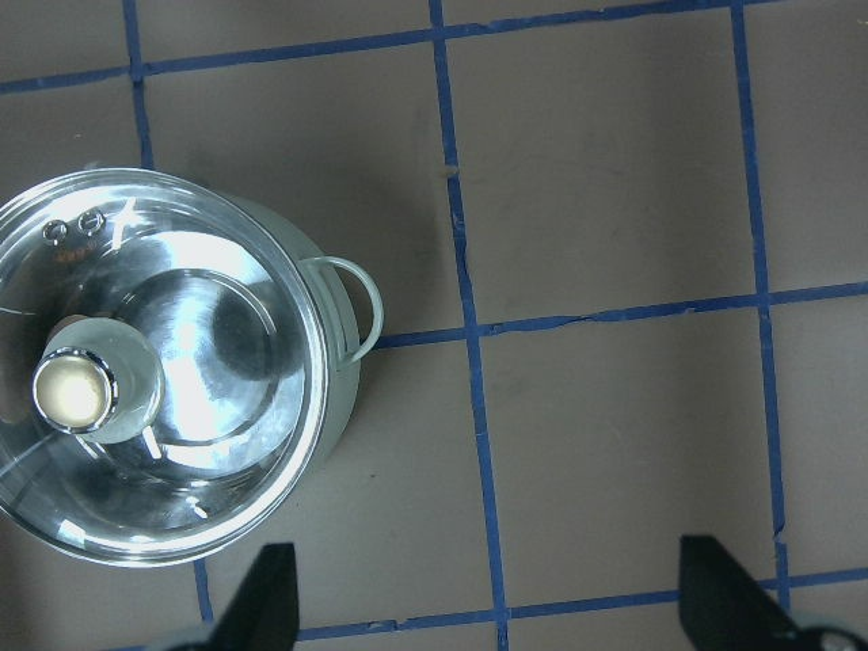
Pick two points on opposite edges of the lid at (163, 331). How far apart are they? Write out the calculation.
Real span ~ 23.8 cm
Edge pixels: (163, 175), (163, 563)
Span in pixels = 563 - 175 = 388 px
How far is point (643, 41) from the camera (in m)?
0.49
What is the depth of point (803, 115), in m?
0.49
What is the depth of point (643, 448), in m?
0.51
